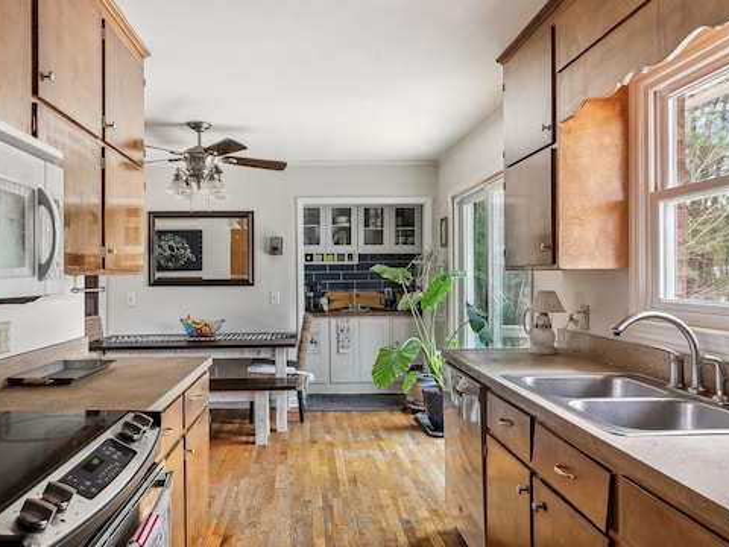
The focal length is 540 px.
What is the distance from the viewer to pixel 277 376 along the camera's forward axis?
14.0 feet

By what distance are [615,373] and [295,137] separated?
10.1 feet

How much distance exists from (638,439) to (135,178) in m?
2.28

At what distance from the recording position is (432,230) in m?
5.44

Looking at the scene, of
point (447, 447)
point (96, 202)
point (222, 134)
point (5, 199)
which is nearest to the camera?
point (5, 199)

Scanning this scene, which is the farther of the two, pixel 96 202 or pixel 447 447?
pixel 447 447

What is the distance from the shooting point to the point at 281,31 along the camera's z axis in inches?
95.9

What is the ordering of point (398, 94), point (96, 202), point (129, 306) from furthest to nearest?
point (129, 306)
point (398, 94)
point (96, 202)

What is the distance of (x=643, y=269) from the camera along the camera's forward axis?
221 cm

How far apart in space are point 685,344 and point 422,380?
3146 mm

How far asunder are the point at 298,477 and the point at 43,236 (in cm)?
243

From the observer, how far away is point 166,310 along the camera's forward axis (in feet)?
16.6

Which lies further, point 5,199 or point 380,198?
point 380,198

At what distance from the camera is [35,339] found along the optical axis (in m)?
2.05

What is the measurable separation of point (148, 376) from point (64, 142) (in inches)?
35.6

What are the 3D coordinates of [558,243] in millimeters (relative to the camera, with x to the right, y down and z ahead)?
(764, -118, 2210)

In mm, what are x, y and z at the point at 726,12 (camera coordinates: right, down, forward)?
(875, -632, 1382)

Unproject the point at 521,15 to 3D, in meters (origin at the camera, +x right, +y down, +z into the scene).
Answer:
(0.68, -1.12, 2.40)

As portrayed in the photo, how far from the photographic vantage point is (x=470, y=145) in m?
4.31

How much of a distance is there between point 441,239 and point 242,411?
2462mm

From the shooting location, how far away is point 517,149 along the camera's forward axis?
2.61 meters

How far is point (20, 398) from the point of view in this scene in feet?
5.39

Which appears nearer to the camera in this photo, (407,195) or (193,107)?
(193,107)
